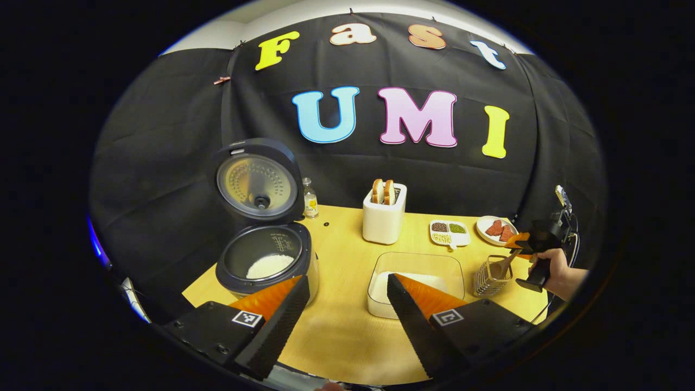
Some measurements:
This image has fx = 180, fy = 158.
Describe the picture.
A fisheye view shows two gripper jaws over a table with an open rice cooker, a toaster, a clear container and some food, in front of a black curtain with colorful letters.
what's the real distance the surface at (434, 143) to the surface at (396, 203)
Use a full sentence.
The vector from the surface at (434, 143) to the surface at (396, 203) has a length of 39.7cm.
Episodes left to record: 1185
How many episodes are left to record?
There are 1185 episodes left to record.
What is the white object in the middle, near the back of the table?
A toaster with bread in it.
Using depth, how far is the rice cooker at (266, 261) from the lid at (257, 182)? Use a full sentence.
In the real scene, the rice cooker at (266, 261) and the lid at (257, 182) are separated by 26.9cm, point to point.
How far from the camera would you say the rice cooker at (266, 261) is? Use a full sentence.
The z-distance from the camera to the rice cooker at (266, 261) is 45.2cm.
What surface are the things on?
They are on a light yellow wooden table.
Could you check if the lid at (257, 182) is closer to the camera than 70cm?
Yes
